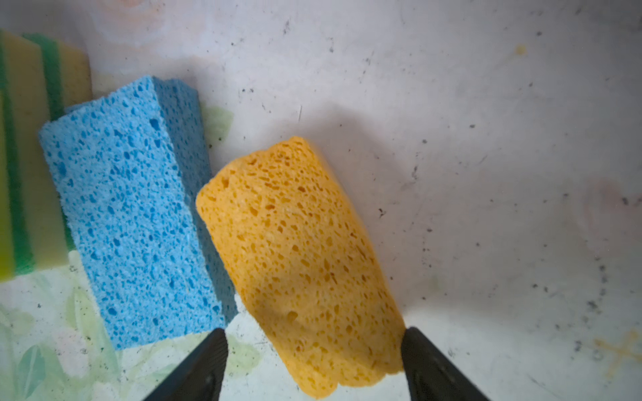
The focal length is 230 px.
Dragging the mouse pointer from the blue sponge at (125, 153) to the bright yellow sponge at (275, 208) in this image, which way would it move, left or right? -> right
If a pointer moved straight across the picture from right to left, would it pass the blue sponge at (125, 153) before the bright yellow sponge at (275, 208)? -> no
